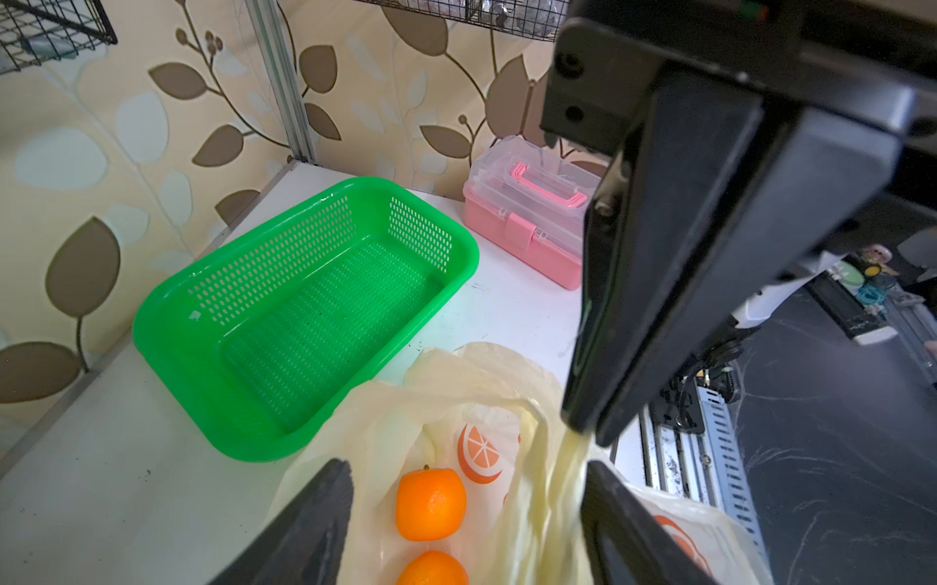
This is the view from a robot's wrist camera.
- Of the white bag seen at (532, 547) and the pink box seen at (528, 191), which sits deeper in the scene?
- The pink box
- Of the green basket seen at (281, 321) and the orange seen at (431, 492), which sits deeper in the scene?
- The green basket
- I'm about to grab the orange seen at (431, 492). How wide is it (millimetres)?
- 72 mm
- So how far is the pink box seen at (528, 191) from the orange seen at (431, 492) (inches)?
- 16.5 in
